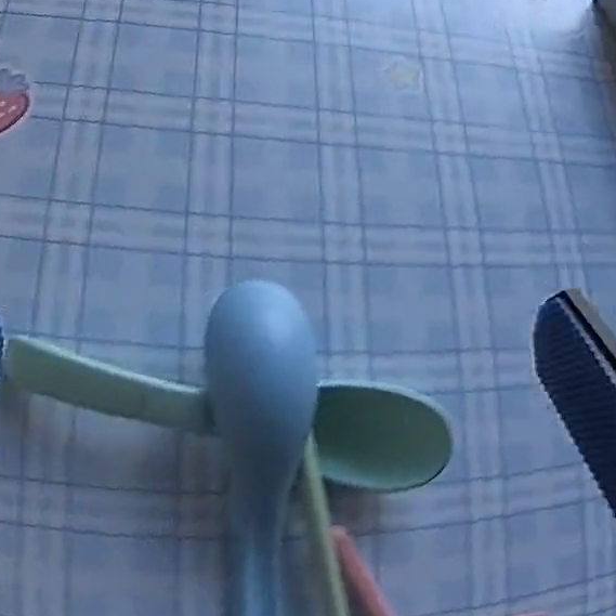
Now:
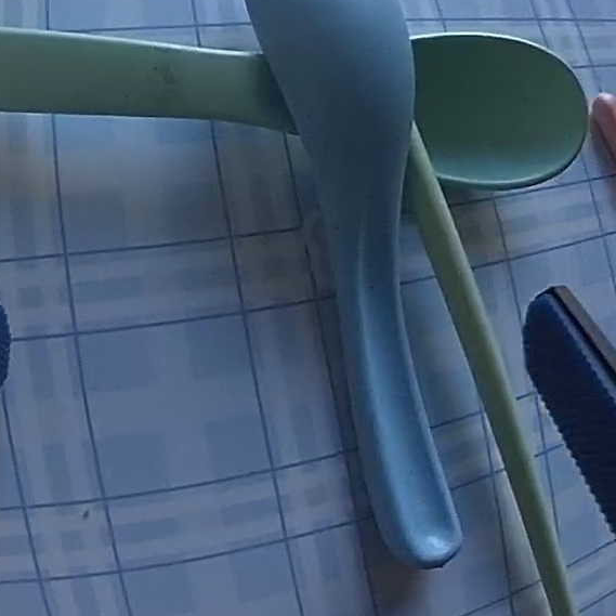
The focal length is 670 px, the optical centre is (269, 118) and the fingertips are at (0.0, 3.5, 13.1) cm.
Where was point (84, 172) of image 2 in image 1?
[91, 436]
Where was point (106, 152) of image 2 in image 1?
[107, 425]
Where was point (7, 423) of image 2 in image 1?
[15, 569]
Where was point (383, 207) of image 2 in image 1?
[273, 498]
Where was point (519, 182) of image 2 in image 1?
[388, 488]
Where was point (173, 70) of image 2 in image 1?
[148, 396]
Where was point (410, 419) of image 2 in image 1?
out of view
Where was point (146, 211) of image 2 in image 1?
[126, 467]
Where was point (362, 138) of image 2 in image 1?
[263, 454]
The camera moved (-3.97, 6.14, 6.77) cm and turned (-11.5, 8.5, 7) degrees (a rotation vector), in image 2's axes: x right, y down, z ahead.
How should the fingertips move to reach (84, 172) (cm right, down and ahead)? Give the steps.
Match in image 1: (91, 436)
Lens distortion: too large to triangulate
Depth ≈ 13.8 cm
Right of the camera = (x - centre x) · depth / focal length = (84 - 269) · 13.8 / 670 = -3.8 cm
Down from the camera = (y - centre y) · depth / focal length = (172 - 118) · 13.8 / 670 = 1.1 cm
Offset = (right, down, depth) - fingertips = (-3.8, 1.1, 13.8) - (0.0, 3.5, 13.1) = (-3.8, -2.4, 0.7) cm
Between the fingers? no
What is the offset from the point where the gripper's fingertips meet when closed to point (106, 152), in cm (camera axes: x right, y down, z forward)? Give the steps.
Match in image 1: (107, 425)
Lens distortion: too large to triangulate
Depth ≈ 14.1 cm
Right of the camera = (x - centre x) · depth / focal length = (106 - 269) · 14.1 / 670 = -3.4 cm
Down from the camera = (y - centre y) · depth / focal length = (152 - 118) · 14.1 / 670 = 0.7 cm
Offset = (right, down, depth) - fingertips = (-3.4, 0.7, 14.1) - (0.0, 3.5, 13.1) = (-3.4, -2.8, 1.0) cm
Between the fingers? no
